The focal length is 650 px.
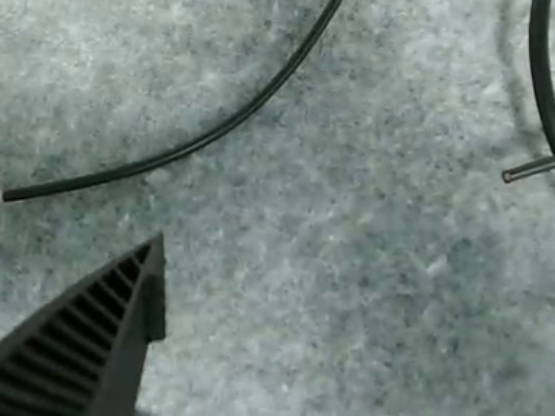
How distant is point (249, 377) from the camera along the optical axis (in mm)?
176

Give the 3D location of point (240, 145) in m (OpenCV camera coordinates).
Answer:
(-0.011, -0.018, 0.189)

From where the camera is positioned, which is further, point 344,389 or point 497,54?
point 497,54

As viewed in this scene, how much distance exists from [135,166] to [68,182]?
0.019 m

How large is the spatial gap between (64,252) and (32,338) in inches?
3.25

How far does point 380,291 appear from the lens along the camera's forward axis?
0.600ft

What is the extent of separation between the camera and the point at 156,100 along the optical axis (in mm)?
190

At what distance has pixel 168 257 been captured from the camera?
180 mm

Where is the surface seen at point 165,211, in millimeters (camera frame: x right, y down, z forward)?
(-32, 1, 183)

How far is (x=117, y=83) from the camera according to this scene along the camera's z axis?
190mm

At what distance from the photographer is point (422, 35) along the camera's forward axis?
202 millimetres

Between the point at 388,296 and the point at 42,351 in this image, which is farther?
the point at 388,296

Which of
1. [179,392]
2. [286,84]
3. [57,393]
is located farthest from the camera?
[286,84]

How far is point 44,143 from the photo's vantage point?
0.604ft

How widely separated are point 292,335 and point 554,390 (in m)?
0.068

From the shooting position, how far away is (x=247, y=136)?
19.0 cm

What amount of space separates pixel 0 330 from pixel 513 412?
0.136 metres

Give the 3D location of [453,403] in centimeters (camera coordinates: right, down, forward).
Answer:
(4.5, 5.0, 17.9)

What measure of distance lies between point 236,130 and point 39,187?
0.192 feet

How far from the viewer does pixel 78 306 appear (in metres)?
0.111

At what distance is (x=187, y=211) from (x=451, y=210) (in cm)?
7.4

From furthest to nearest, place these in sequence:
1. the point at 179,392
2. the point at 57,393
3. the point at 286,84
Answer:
the point at 286,84 → the point at 179,392 → the point at 57,393

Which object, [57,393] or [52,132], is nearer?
[57,393]
